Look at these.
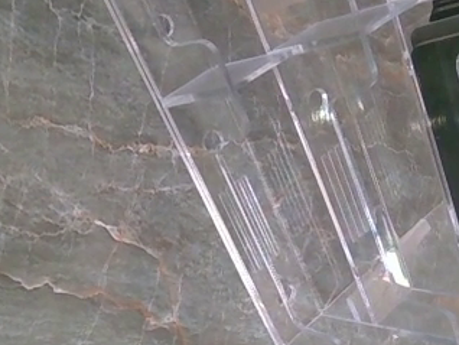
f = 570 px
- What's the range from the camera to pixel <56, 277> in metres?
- 0.152 m
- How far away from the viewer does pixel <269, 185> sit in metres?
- 0.192 m
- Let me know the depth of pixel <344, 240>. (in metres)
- 0.214 m
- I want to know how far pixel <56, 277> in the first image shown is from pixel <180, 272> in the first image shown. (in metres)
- 0.040 m
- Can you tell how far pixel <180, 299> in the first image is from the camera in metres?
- 0.175 m
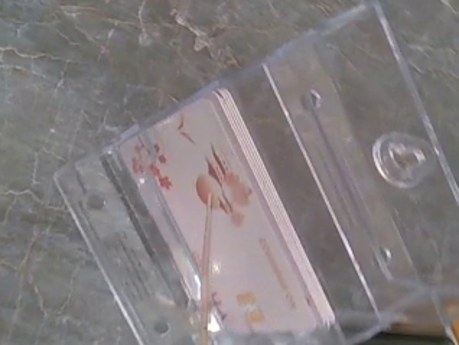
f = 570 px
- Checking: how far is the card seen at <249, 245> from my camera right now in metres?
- 0.195 m
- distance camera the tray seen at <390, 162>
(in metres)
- 0.290 m
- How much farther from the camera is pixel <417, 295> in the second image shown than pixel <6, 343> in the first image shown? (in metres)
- 0.056 m
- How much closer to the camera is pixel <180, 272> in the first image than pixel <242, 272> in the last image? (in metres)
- 0.028 m
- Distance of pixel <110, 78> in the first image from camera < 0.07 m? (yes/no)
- no
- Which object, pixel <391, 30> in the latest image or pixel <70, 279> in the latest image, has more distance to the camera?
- pixel <391, 30> in the latest image
